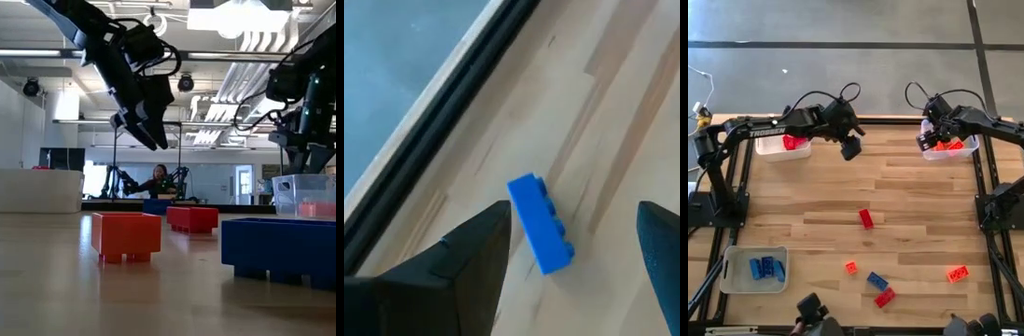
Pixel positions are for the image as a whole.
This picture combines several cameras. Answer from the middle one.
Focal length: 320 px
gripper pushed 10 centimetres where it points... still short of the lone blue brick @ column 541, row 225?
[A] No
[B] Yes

[A] No

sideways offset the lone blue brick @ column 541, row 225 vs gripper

left: 0.017 metres

